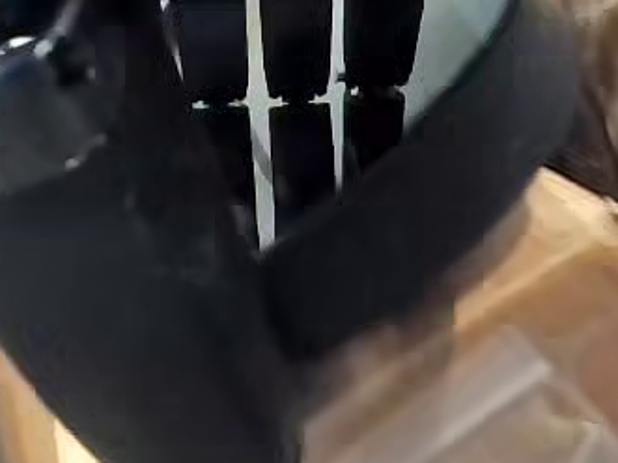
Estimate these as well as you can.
Prompt: How far is the spot at x=238, y=308 from me, looking through this camera?
Response: 74 millimetres

Prompt: I want the one farther from the camera, the spot at x=534, y=150 or the spot at x=187, y=120.
Response: The spot at x=534, y=150

Prompt: Tell me how far into the scene the spot at x=180, y=378 sits, measured from the camera.
Response: 74 millimetres

Prompt: Which has the larger depth value, the spot at x=437, y=131 or the spot at x=224, y=279?
Response: The spot at x=437, y=131

Prompt: distance camera the spot at x=266, y=391
Response: 84 millimetres

Prompt: Length of the straight line joining the spot at x=437, y=131 and the spot at x=224, y=279?
Response: 47 millimetres

Prompt: Please give distance of the spot at x=238, y=308 from the spot at x=180, y=378.
Response: 12 millimetres

